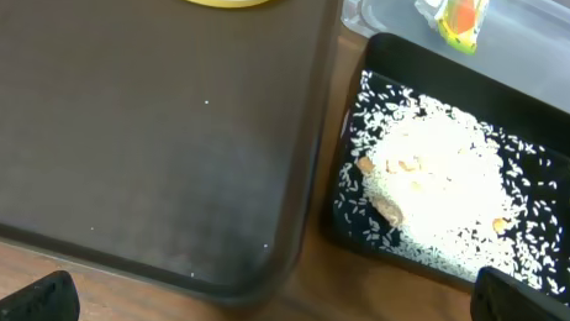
> is the gripper right of the black tray seen at <99, 129>
yep
> Along the direction of approach, how far does the black tray seen at <99, 129> lie ahead of the tips, in centimeters?
It's 18.8 cm.
